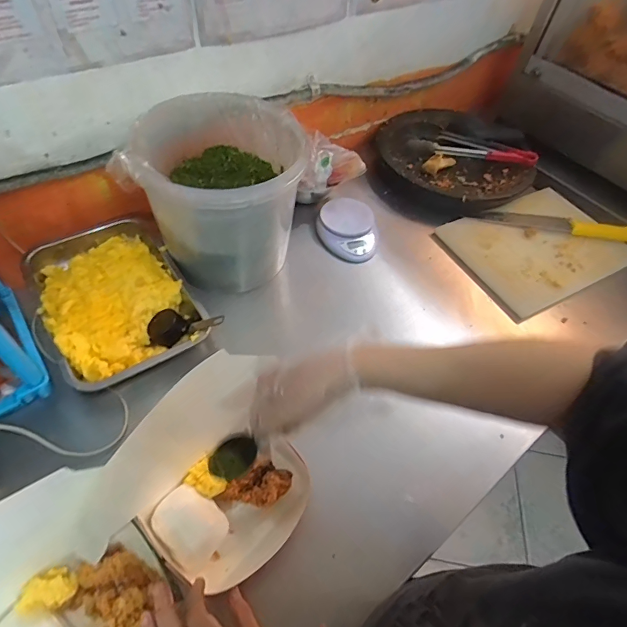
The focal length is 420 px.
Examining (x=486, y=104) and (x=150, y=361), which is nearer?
(x=150, y=361)

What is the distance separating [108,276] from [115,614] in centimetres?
44.8

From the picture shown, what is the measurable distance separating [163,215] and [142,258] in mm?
108

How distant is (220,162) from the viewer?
28.86 inches

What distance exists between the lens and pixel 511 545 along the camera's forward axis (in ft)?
4.27

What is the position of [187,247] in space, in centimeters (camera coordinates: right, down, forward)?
(-19.8, -10.3, 65.4)

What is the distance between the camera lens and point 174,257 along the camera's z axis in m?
0.70

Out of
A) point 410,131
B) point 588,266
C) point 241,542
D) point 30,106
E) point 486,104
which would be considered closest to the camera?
point 241,542

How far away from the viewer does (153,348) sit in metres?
0.63

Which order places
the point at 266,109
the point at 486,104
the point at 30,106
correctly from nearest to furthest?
the point at 30,106 < the point at 266,109 < the point at 486,104

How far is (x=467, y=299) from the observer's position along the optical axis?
0.81m

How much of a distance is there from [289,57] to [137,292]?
1.686 feet

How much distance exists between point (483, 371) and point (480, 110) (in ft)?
3.55

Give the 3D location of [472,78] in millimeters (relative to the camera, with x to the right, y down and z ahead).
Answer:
(442, -655, 1162)

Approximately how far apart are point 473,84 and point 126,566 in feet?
4.45

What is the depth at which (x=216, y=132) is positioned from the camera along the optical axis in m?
0.74

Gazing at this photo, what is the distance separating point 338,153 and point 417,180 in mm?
183

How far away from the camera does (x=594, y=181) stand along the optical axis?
0.94m

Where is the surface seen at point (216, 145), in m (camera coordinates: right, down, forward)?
(-0.174, -0.301, 0.747)

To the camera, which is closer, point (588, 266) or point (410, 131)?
point (588, 266)

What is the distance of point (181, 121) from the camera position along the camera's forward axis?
73.3 cm

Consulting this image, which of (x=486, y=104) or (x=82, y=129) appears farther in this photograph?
(x=486, y=104)

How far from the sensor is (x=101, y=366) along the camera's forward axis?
0.58 meters
